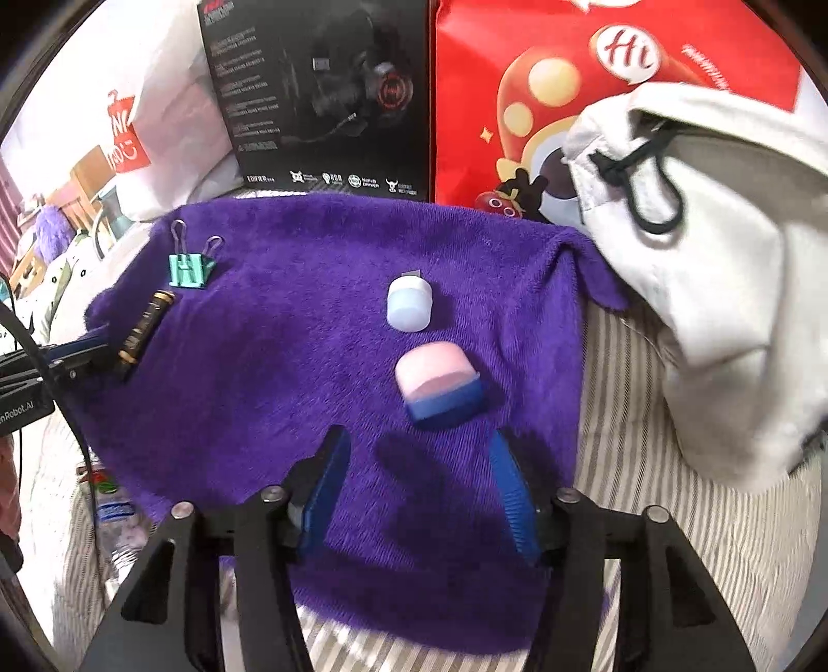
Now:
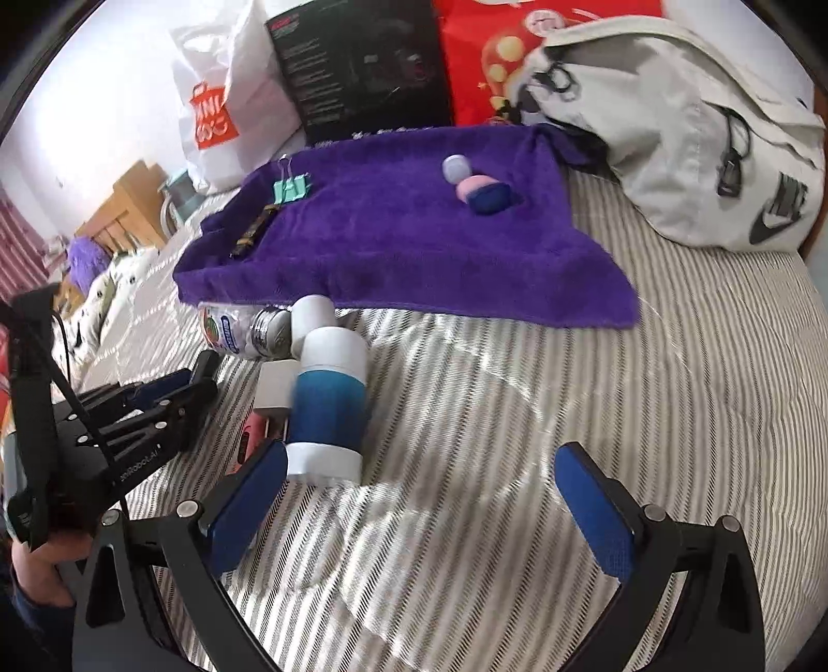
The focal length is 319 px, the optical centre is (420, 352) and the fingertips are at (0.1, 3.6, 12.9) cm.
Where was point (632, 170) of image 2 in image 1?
[695, 379]
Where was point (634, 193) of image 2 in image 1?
[679, 408]
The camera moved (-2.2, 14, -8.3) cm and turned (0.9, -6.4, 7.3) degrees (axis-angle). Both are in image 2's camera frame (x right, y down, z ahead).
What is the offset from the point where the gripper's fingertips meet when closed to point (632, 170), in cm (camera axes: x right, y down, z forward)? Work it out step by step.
In image 1: (695, 379)
Lens distortion: too large to triangulate
Depth by eye ≈ 18.2 cm
Right of the camera ≈ 17.0 cm
Down from the camera ≈ -14.6 cm
From the fingertips = (right, down, depth) - fingertips = (17.0, -14.6, 18.2) - (0.1, 3.6, 12.9) = (16.9, -18.2, 5.3) cm
Between the fingers? no
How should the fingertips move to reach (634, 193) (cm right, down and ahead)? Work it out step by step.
In image 1: (679, 408)
Lens distortion: too large to triangulate
Depth by eye ≈ 19.2 cm
Right of the camera ≈ 17.3 cm
Down from the camera ≈ -12.9 cm
From the fingertips = (right, down, depth) - fingertips = (17.3, -12.9, 19.2) - (0.1, 3.6, 12.9) = (17.2, -16.5, 6.3) cm
Between the fingers? no
